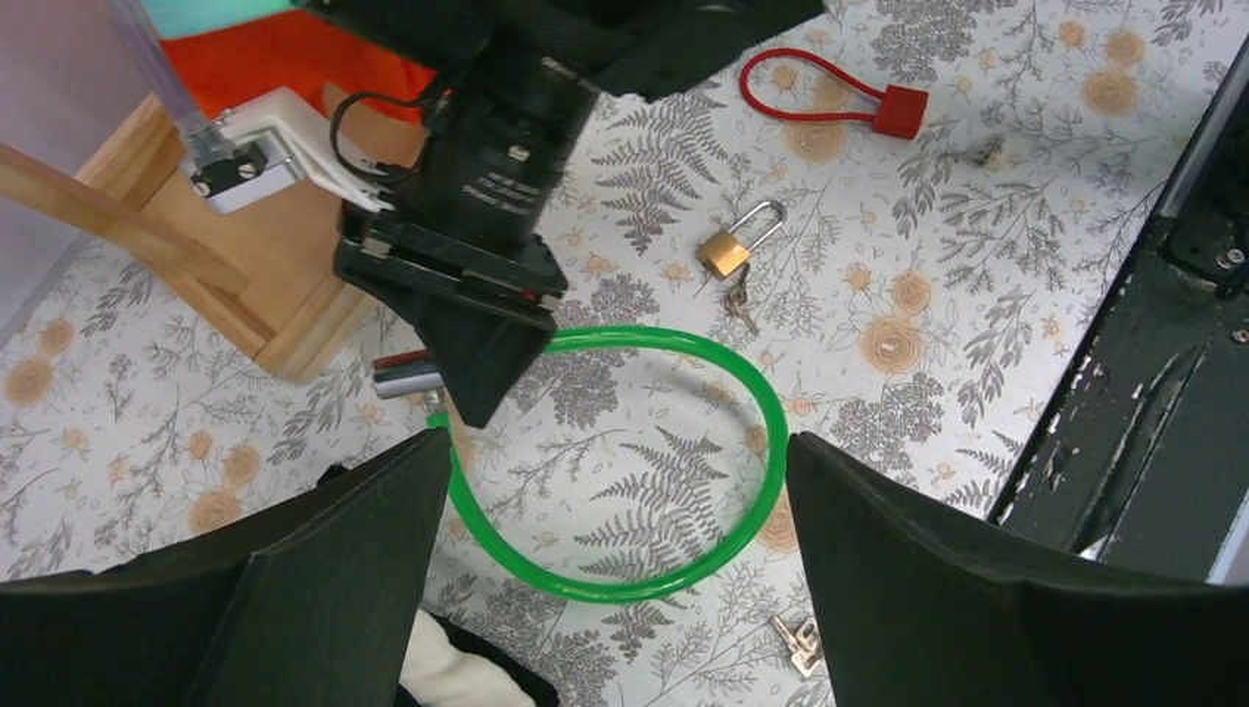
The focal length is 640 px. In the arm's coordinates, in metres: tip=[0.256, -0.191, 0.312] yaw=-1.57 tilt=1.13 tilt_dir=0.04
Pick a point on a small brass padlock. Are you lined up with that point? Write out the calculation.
Small brass padlock: at (722, 254)
Spot straight below the gripper: (662, 498)
Gap right in the image ≈ 0.046 m
Gap up in the image ≈ 0.172 m
Image right, in the arm's axes = (cos(yaw), sin(yaw)) = (cos(-1.57), sin(-1.57)) = (0.001, -1.000)
Image up, in the arm's axes = (-sin(yaw), cos(yaw)) = (1.000, 0.001)
Move = gap right · image right + gap up · image up = 0.046 · (0.001, -1.000) + 0.172 · (1.000, 0.001) = (0.172, -0.046) m
Goal = tip + move = (0.256, -0.191) + (0.172, -0.046) = (0.428, -0.237) m
Length of the move = √(0.172² + (-0.046)²) = 0.178 m
Lined up (within 0.02 m)? 0.178 ≥ 0.02, so no
